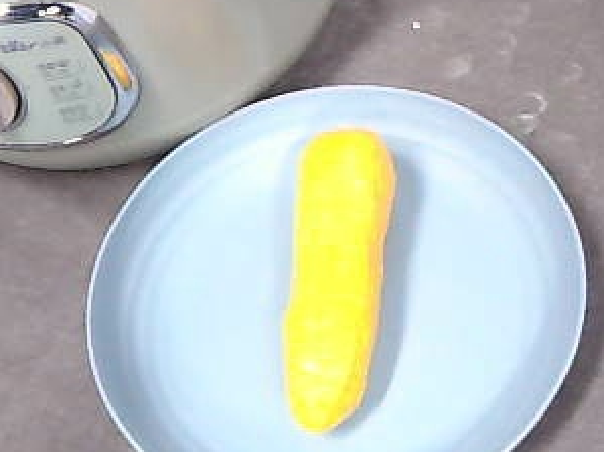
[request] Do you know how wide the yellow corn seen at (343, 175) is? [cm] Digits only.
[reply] 3.4
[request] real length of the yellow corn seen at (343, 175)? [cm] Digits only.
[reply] 12.7
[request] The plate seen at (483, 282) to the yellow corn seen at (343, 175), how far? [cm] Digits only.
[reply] 7.2
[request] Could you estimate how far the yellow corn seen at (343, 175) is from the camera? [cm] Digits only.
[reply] 37.0
